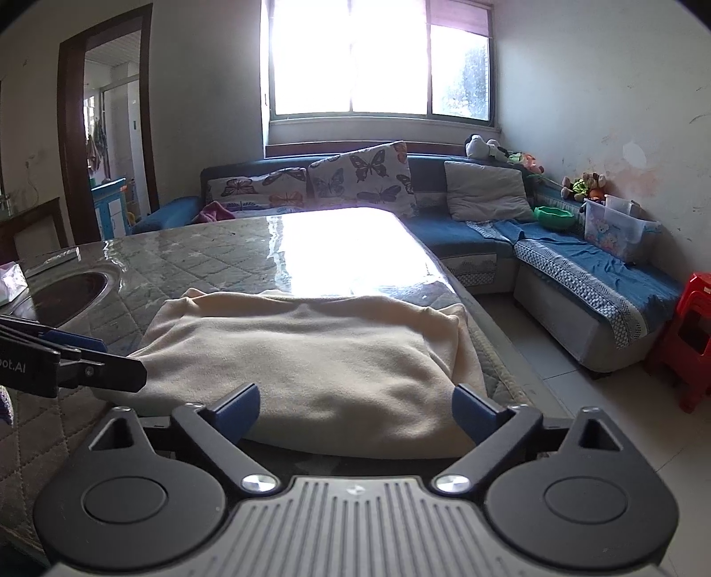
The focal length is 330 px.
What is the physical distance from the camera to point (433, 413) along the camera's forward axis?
17.6cm

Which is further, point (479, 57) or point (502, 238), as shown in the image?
point (479, 57)

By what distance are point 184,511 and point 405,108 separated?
3.134 metres

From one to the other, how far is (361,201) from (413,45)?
1.831 m

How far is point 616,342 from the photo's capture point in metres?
0.958

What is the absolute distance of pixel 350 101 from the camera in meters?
2.465

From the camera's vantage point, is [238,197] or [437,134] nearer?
[238,197]

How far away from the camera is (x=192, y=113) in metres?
1.705

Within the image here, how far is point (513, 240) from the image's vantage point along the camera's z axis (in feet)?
5.131

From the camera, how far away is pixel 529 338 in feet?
4.566

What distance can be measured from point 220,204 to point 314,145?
884mm

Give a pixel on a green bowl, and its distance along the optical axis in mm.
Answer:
(553, 216), 1647 mm

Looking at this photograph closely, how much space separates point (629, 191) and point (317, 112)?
2.451 meters

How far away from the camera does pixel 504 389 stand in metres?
0.225

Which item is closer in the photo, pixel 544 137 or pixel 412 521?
pixel 412 521

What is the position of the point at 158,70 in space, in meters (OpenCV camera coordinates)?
(-1.314, -1.585, 1.473)

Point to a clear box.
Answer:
[615, 231]

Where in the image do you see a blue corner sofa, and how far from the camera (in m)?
(568, 266), 1.249 m

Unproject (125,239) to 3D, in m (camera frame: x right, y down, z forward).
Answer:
(-0.534, -0.158, 0.622)

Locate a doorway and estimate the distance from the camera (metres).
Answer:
(111, 132), 2.967 metres

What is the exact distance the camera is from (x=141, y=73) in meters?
1.446
